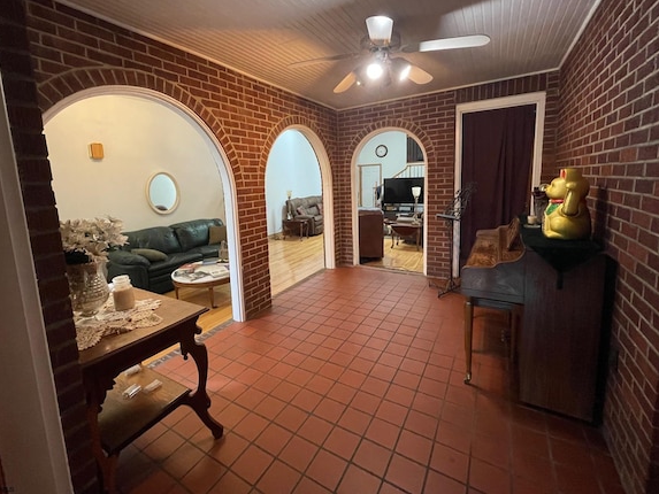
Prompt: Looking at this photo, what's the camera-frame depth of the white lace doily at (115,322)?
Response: Approximately 152.7 cm.

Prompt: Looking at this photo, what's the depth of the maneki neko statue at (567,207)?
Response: Approximately 171.6 cm.

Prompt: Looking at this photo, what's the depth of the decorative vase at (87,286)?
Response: Approximately 154.0 cm.

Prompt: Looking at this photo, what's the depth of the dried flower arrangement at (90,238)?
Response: Approximately 152.4 cm.

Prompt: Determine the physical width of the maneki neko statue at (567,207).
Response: Approximately 19.9 cm.

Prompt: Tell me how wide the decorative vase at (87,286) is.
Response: Approximately 17.7 cm.

